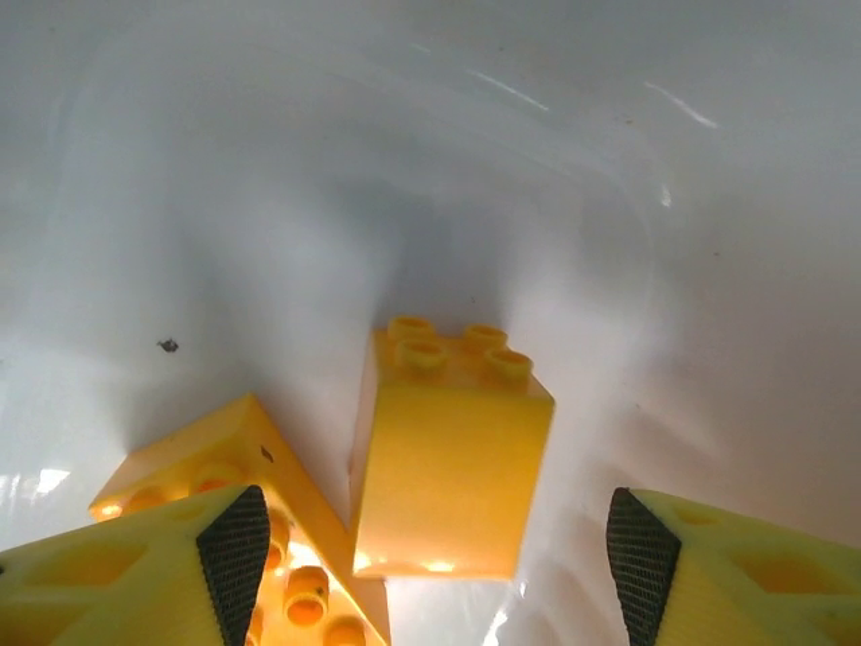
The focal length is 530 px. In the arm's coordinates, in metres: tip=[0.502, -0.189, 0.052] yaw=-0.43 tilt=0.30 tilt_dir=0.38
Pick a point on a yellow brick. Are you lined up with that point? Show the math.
Yellow brick: pixel (452, 427)
Going straight down, the gripper lands at: (437, 514)
Error right in the picture ~ 0.002 m
Error up in the picture ~ 0.018 m
Picture right, in the arm's axes = (cos(yaw), sin(yaw)) = (cos(-0.43), sin(-0.43)) = (0.909, -0.417)
Picture up, in the arm's axes = (-sin(yaw), cos(yaw)) = (0.417, 0.909)
Move = error right * picture right + error up * picture up = 0.002 * (0.909, -0.417) + 0.018 * (0.417, 0.909) = (0.009, 0.016) m
New position = tip + move = (0.502, -0.189) + (0.009, 0.016) = (0.511, -0.173) m
Length of the move = sqrt(0.009**2 + 0.016**2) = 0.018 m
Lined up (within 0.02 m)? 0.018 < 0.02, so yes
